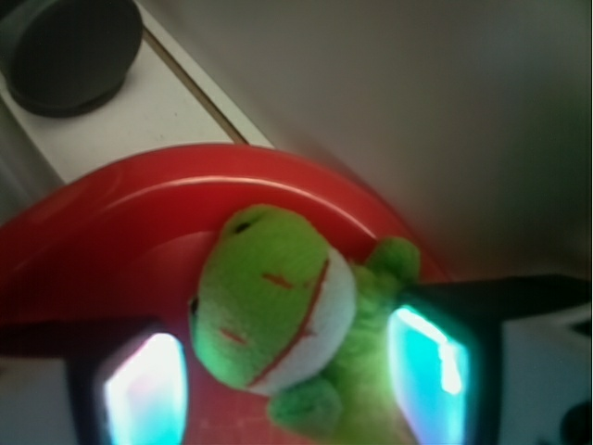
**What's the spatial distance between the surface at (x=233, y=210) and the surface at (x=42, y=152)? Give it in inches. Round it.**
~2 inches

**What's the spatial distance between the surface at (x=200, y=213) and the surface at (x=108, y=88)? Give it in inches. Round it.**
~2 inches

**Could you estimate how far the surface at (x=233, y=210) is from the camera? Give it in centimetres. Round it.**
~7 centimetres

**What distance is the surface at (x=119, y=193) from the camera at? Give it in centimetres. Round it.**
~6 centimetres

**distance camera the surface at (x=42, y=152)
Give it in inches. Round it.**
~3 inches

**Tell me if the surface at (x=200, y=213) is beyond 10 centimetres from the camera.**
No

